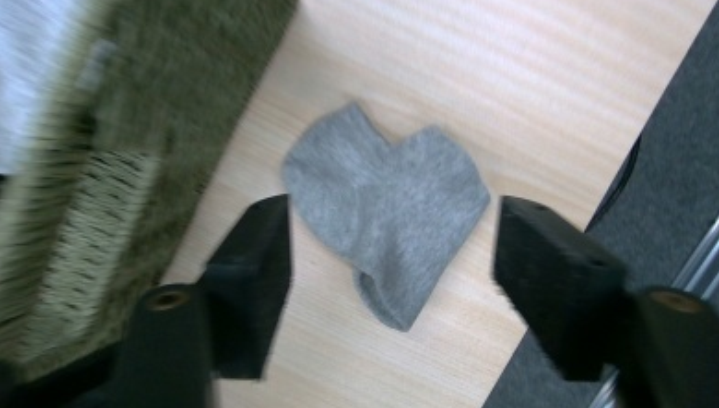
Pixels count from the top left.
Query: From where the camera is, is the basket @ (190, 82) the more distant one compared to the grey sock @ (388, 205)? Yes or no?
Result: no
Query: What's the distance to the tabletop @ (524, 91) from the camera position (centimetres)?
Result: About 20.4 centimetres from the camera.
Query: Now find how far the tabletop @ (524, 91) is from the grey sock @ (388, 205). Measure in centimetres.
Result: Straight line: 9.1 centimetres.
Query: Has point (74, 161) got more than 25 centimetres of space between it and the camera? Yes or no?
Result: no
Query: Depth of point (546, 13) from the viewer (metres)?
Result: 0.199 metres.
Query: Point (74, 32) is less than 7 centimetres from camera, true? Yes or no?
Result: no
